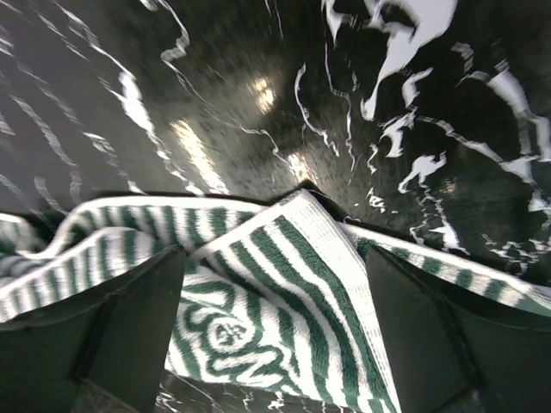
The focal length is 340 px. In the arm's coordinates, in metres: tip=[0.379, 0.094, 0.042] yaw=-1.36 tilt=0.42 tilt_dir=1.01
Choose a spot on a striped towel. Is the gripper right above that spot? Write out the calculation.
Striped towel: at (276, 316)
Where the gripper would land: (292, 219)
Error right in the picture: about -0.005 m
Error up in the picture: about -0.061 m
Picture right, in the arm's axes = (cos(yaw), sin(yaw)) = (cos(-1.36), sin(-1.36)) = (0.209, -0.978)
Picture up, in the arm's axes = (-sin(yaw), cos(yaw)) = (0.978, 0.209)
Move = error right * picture right + error up * picture up = -0.005 * (0.209, -0.978) + (-0.061) * (0.978, 0.209) = (-0.061, -0.008) m
Goal = tip + move = (0.379, 0.094) + (-0.061, -0.008) = (0.318, 0.086) m
Length of the move = sqrt((-0.061)^2 + (-0.008)^2) = 0.062 m
Lined up (within 0.02 m)? 0.062 >= 0.02, so no
